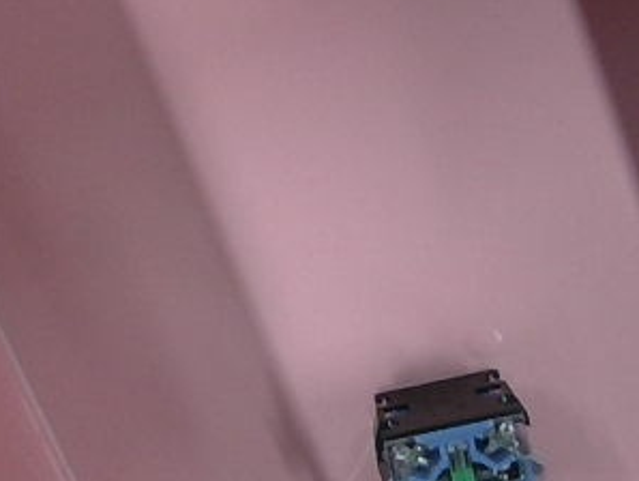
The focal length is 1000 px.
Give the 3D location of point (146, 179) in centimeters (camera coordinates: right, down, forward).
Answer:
(-4.1, -1.5, 23.7)

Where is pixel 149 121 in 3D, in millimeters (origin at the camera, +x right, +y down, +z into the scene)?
(-40, -28, 235)

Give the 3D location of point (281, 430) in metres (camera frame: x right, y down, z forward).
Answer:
(-0.009, 0.048, 0.252)

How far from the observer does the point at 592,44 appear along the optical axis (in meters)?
0.234

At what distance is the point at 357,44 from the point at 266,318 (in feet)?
0.230

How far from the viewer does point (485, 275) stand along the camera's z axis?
0.807ft

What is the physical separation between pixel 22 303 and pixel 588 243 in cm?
13.9

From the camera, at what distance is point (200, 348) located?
0.247 m

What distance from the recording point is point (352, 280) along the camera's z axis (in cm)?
24.5

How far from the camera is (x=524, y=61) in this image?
235 mm

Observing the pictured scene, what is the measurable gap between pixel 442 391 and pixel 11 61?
129 mm

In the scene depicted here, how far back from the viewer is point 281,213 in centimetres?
24.1

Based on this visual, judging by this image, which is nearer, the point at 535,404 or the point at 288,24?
the point at 288,24

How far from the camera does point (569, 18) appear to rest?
0.233 metres

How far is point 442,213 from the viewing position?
0.795 ft

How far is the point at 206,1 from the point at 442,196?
7.2 centimetres

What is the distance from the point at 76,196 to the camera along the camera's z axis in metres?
0.238

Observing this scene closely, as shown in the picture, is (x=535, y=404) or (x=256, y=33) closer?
(x=256, y=33)

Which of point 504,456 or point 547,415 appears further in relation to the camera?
point 547,415

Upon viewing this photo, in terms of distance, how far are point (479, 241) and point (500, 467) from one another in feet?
0.177

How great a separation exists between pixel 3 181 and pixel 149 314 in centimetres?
4.7
